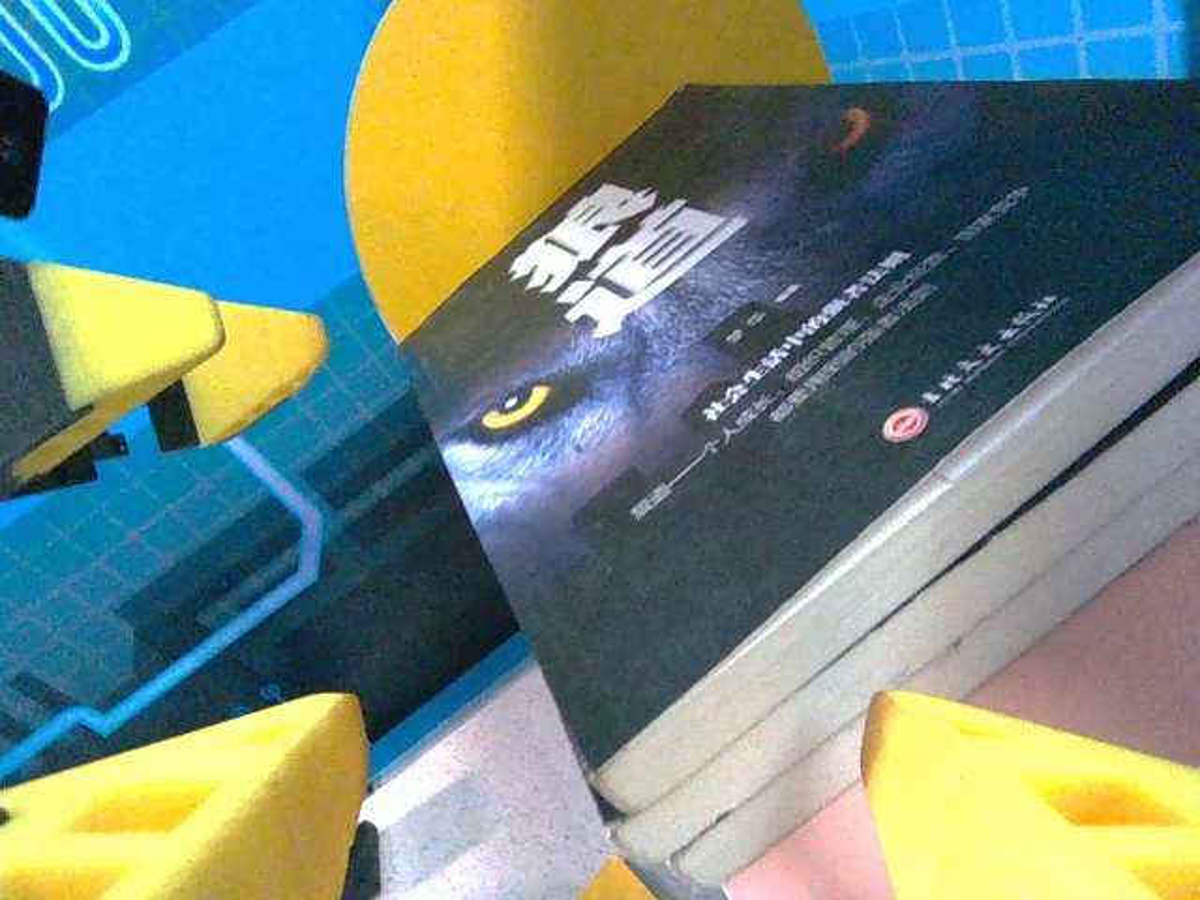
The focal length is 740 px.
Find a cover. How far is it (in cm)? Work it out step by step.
Position in the image: (801, 285)
Edges: (492, 556), (1041, 82)
Size in pixels = √((1041 − 492)² + (556 − 82)²) = 725 px
Physical size ≈ 14.3 cm
Depth = focal length × physical size / size in pixels = 740 × 14.3 / 725 = 14.6 cm
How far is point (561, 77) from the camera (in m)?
0.25
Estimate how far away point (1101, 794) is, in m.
0.07
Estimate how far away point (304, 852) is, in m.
0.08
